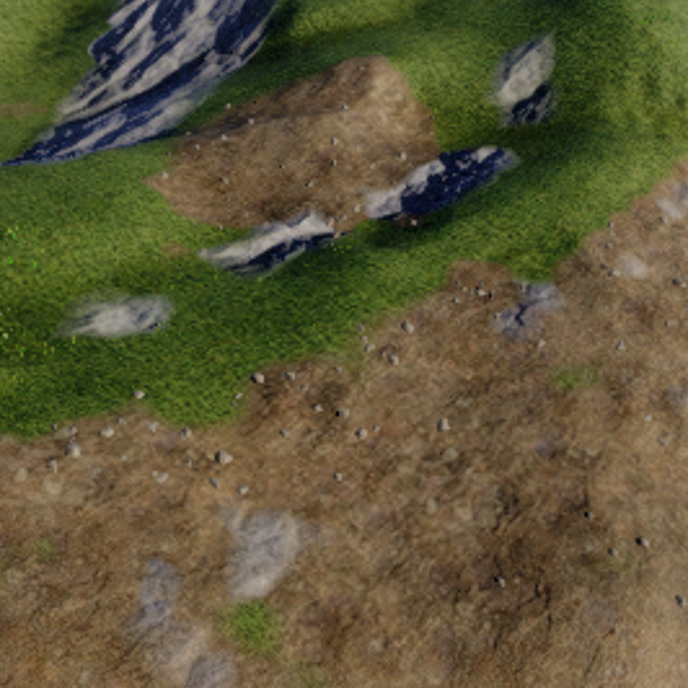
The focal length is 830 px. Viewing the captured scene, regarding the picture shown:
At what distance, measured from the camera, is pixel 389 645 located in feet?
53.7

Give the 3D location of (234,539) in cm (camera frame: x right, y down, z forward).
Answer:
(-216, 375, 1727)

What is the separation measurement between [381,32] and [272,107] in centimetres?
640

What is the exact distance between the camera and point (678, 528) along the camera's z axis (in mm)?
18023

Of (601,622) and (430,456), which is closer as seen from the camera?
(601,622)

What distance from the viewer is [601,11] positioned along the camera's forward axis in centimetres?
3084

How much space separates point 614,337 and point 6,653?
1557 centimetres

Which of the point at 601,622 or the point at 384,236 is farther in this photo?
the point at 384,236

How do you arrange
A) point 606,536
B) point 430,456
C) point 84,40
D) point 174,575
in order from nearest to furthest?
point 174,575 < point 606,536 < point 430,456 < point 84,40

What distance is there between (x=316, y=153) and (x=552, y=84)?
9.67 m

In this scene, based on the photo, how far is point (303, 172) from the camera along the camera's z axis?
1108 inches

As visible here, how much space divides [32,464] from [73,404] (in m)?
1.99

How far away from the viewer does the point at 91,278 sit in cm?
2332

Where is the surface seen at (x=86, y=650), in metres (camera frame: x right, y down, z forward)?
(-4.31, 5.02, 14.93)

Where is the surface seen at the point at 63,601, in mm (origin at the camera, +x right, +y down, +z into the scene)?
(-4887, 4366, 15419)

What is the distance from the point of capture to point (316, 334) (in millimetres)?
21295

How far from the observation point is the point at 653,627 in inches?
656

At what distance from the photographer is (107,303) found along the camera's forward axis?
22562 millimetres

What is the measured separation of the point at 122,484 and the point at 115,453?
0.83 meters

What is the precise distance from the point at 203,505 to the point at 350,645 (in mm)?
4033

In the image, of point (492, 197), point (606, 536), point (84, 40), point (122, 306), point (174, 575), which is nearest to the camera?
point (174, 575)

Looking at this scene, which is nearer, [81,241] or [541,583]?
[541,583]

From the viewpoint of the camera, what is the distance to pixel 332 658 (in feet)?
52.5
